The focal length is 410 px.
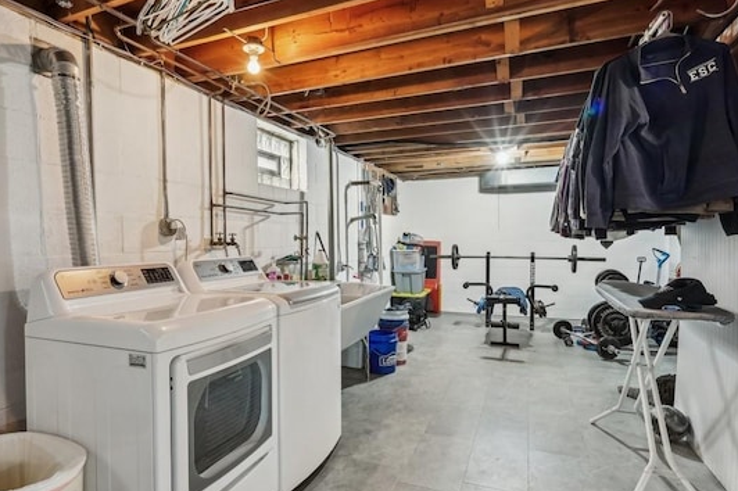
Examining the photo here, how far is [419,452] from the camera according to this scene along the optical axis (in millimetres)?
2479

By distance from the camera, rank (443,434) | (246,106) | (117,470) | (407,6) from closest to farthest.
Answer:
(117,470)
(407,6)
(443,434)
(246,106)

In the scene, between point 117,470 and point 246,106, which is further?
point 246,106

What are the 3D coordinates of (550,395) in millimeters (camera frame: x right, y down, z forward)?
(1449, 1211, 3391)

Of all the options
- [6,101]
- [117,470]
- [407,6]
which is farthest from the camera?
[407,6]

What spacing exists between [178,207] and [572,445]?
9.41 feet

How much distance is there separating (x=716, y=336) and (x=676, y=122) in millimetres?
1249

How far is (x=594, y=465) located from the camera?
2393mm

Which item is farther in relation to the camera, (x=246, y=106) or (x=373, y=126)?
(x=373, y=126)

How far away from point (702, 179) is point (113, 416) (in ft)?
7.88

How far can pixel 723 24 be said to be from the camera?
2154 millimetres

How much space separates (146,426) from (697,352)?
2920 mm

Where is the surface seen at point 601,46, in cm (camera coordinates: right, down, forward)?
(149, -129, 270)

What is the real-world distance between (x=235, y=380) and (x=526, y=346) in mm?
4037

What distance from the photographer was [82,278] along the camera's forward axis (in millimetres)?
1592

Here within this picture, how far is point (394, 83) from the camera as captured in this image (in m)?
3.15

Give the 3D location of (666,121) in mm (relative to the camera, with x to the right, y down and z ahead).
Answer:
(1265, -533, 1808)

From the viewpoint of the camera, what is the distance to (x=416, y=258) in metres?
5.95

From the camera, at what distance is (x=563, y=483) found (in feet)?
7.27

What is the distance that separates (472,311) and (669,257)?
269cm

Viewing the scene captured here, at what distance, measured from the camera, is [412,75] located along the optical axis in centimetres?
311

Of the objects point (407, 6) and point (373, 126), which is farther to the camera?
point (373, 126)

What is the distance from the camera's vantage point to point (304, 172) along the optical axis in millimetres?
4091
